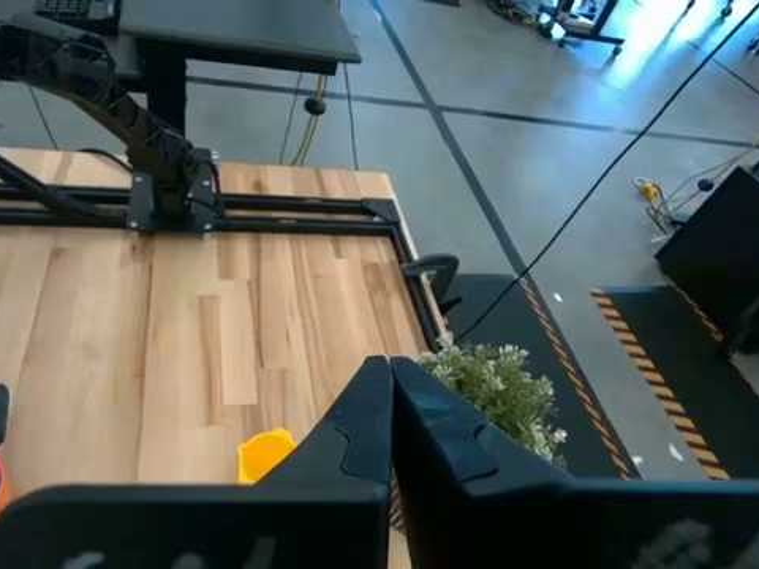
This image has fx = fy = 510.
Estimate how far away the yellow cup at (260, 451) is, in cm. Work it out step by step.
Real size ≈ 6.6 cm
Endpoints: (239, 470), (286, 430)
Size in pixels = √((286 − 239)² + (470 − 430)²) = 62 px
Depth = focal length × real size ÷ size in pixels = 510 × 6.6 ÷ 62 = 54.3 cm
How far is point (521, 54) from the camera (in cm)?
419.2
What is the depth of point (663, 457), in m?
1.78
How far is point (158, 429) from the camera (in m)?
0.59
